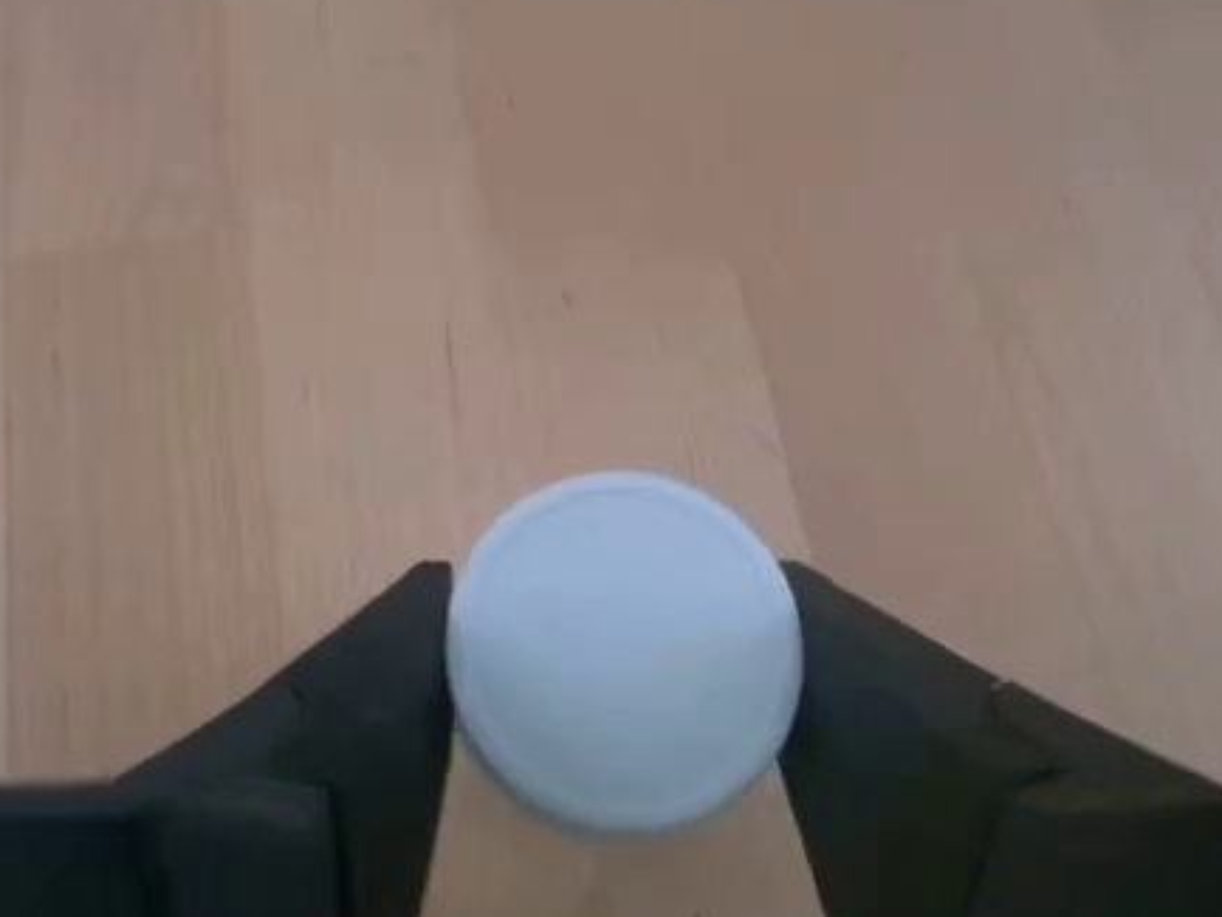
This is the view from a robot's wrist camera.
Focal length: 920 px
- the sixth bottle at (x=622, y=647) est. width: 3cm
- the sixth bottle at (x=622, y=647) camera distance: 9cm
